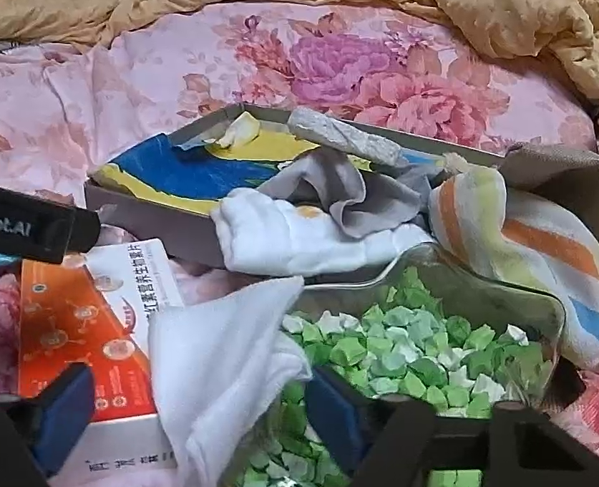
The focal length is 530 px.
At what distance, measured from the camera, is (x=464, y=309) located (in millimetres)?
240

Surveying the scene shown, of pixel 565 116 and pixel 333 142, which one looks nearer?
pixel 333 142

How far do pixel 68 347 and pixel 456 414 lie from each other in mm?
156

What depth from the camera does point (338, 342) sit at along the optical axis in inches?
8.62

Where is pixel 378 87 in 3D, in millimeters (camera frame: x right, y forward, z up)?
(91, 569, 170)

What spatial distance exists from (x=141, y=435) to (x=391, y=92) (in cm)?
48.0

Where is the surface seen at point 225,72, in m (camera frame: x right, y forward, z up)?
(-0.080, 0.581, 0.195)

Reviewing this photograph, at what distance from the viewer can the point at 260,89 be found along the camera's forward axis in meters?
0.575

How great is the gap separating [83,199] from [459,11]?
478 mm

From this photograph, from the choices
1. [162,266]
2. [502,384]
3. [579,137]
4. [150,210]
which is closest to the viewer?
[502,384]

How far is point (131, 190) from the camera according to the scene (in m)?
0.338

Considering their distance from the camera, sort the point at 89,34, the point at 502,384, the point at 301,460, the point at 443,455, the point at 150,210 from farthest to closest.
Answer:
the point at 89,34 > the point at 150,210 > the point at 502,384 > the point at 301,460 > the point at 443,455

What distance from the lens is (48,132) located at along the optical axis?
0.444m

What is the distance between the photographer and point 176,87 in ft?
1.850

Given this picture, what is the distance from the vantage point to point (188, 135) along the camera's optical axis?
0.461 metres

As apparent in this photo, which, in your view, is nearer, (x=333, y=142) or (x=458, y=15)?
(x=333, y=142)

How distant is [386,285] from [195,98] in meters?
0.388

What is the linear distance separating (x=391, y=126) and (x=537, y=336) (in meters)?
0.369

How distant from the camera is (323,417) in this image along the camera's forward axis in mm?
123

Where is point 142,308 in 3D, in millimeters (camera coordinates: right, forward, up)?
(-70, 231, -29)

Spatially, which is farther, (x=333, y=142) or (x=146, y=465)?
(x=333, y=142)

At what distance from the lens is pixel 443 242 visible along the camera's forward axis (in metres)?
0.259

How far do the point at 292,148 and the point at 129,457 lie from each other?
14.98 inches
